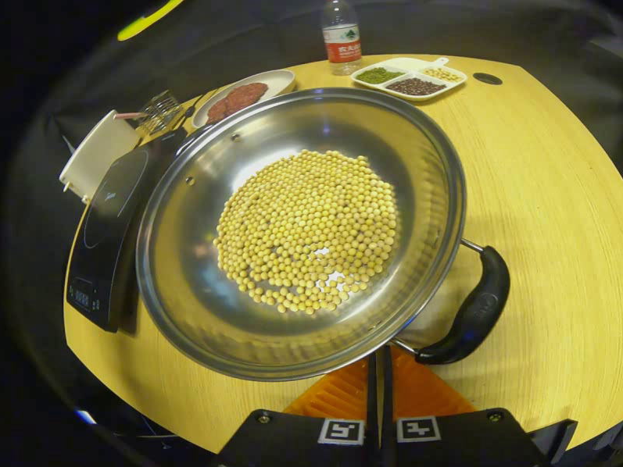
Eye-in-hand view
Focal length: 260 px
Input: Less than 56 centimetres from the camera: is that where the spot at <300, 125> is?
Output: Yes.
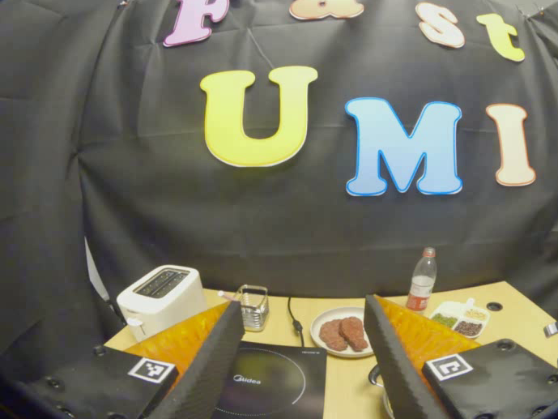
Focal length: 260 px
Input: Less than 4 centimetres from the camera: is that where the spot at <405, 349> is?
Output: No.
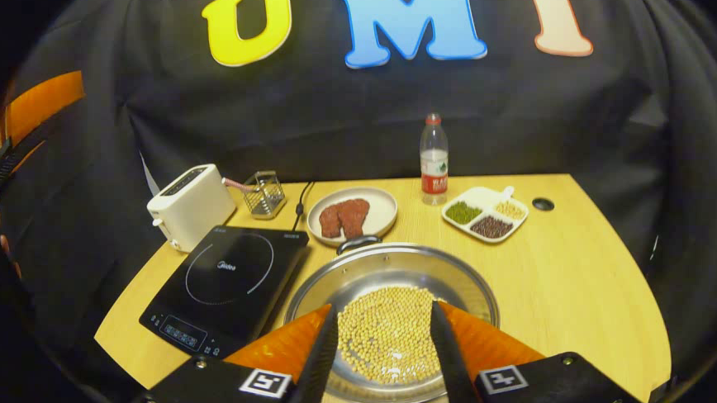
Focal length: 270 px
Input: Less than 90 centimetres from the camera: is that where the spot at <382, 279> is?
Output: Yes.
